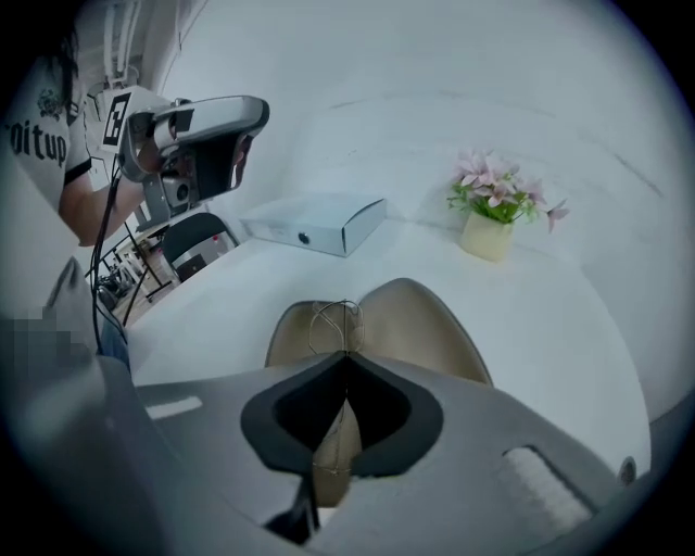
Out of the surface at (275, 152) and the surface at (337, 152), which is closer in? Reply in plain English.
Weighing the surface at (275, 152) against the surface at (337, 152) for camera distance, the nearer is the surface at (337, 152).
Estimate the real-world distance between the surface at (337, 152) and the surface at (401, 264). [cm] Roughly is fine. Reply in plain English.
The distance separating the surface at (337, 152) and the surface at (401, 264) is roughly 37cm.
Next: the surface at (287, 129) or the surface at (295, 235), which is closer to the camera? Reply in plain English.
Between the surface at (287, 129) and the surface at (295, 235), the one closer to the camera is the surface at (295, 235).
How far would I have to move to get from the surface at (460, 316) to the surface at (295, 235) in a straight line? [cm] Roughly is fine. Reply in plain English.
Measured in 3D, the distance from the surface at (460, 316) to the surface at (295, 235) is 31cm.
